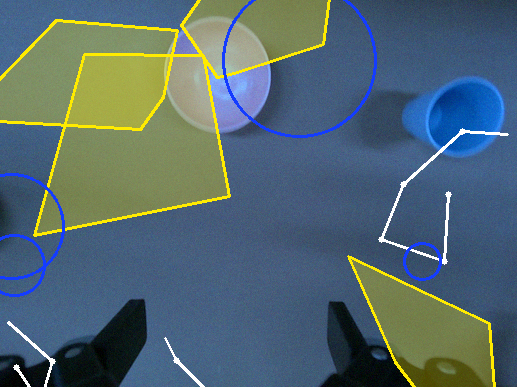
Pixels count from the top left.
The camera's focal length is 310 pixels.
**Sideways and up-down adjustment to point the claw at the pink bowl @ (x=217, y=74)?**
left 4.6 centimeters; up 19.4 centimeters

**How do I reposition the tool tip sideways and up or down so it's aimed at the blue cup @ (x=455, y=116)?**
right 27.3 centimeters; up 13.4 centimeters

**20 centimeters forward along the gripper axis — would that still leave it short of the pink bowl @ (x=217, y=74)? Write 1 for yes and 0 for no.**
1

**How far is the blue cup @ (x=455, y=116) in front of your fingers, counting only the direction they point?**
approx. 26.3 centimeters

